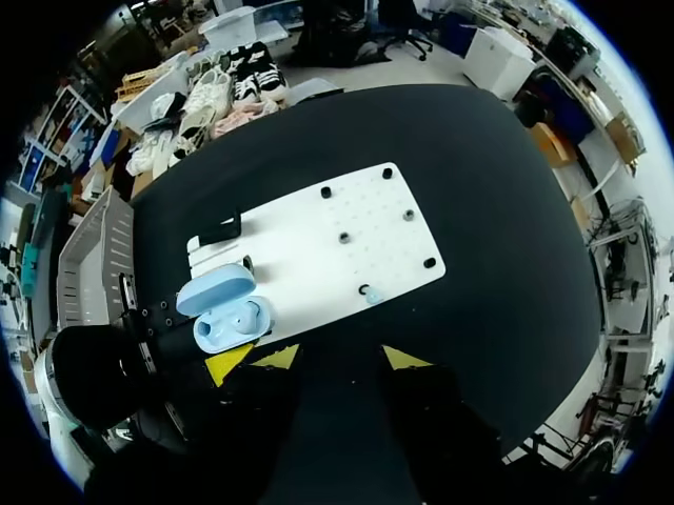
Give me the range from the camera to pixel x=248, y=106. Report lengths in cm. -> 51.4 centimeters.
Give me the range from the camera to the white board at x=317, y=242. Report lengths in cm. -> 24.7 centimeters.
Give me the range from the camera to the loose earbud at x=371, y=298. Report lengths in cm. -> 22.9 centimeters.
